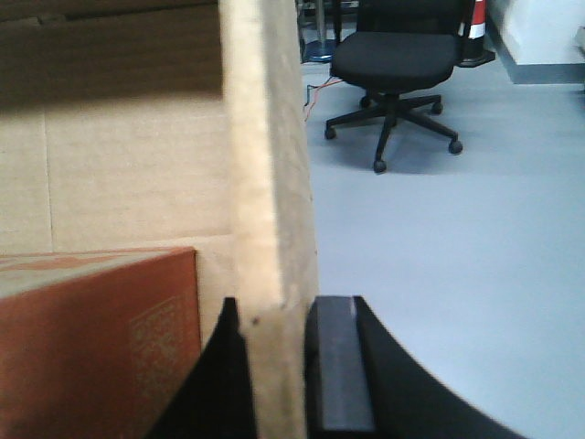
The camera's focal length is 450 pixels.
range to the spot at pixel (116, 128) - 27.0 centimeters.
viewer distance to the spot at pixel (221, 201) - 26.3 centimeters.
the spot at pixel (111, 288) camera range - 20.2 centimeters.
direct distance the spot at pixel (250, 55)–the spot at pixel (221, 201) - 17.3 centimeters.
